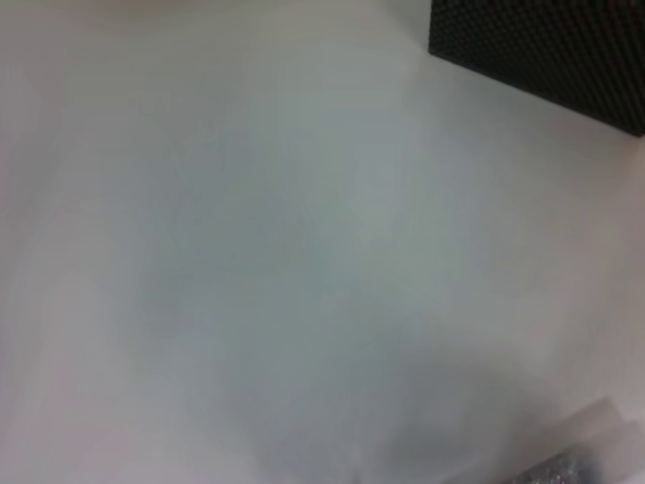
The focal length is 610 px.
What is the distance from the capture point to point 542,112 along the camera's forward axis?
0.634ft

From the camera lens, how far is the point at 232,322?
0.672ft

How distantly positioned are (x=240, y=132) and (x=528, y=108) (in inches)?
3.72

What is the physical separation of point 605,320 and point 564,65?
0.078 meters

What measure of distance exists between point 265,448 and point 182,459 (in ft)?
0.094

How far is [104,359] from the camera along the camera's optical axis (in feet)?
0.693

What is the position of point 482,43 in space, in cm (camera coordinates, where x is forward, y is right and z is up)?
(17.5, 4.4, 5.7)

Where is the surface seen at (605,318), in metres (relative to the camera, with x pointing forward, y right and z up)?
(0.189, 0.084, -0.023)

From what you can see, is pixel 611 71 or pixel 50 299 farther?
pixel 50 299

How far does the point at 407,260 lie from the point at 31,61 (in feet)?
0.497

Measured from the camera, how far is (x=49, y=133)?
21.9cm

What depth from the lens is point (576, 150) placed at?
0.191 metres

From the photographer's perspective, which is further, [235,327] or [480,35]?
[235,327]

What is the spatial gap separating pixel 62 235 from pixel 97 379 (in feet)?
0.170

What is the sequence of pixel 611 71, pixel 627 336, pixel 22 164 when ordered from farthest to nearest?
pixel 22 164, pixel 627 336, pixel 611 71

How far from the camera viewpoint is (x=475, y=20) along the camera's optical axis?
16.5cm

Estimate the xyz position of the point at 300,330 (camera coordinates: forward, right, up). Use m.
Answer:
(0.201, -0.009, -0.029)

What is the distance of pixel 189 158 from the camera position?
21.1 centimetres

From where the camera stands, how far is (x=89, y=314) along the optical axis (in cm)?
21.3

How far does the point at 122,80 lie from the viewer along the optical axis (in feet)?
0.707

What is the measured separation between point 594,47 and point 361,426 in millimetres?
129

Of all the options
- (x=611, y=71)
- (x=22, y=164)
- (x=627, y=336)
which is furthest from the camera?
(x=22, y=164)

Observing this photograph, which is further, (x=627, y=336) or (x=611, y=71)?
(x=627, y=336)
